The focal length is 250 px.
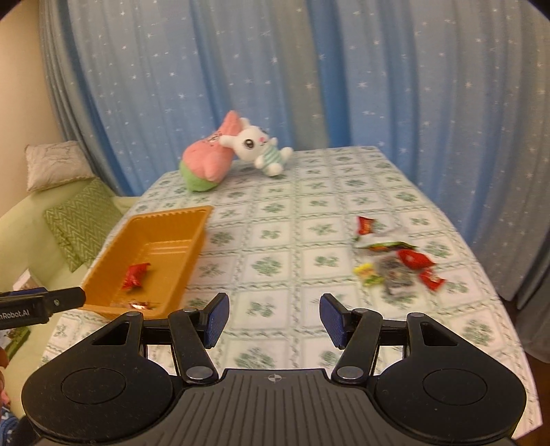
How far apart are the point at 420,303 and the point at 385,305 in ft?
0.173

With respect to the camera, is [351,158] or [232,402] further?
[351,158]

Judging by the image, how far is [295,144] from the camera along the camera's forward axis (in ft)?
2.973

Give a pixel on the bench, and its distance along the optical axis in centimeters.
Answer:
(275, 240), 48.4 centimeters

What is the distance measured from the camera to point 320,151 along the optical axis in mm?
832

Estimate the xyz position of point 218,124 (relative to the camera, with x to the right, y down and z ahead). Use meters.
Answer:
(-0.242, -0.496, 1.029)

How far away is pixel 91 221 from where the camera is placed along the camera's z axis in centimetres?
110.9

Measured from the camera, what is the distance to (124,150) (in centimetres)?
123.0

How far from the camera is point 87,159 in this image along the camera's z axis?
1.205 m

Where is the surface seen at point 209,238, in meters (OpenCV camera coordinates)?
(-0.135, 0.001, 0.527)

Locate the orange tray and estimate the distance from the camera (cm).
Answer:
(113, 254), 44.8 cm

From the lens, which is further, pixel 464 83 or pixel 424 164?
pixel 424 164

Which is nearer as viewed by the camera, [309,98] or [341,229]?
[341,229]

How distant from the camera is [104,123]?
1.124 meters

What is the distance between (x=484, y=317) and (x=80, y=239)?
1518 millimetres

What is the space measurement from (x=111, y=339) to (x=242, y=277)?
0.355 meters

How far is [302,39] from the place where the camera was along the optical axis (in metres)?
0.617

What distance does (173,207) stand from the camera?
66.4 centimetres

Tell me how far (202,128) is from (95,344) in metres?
1.105
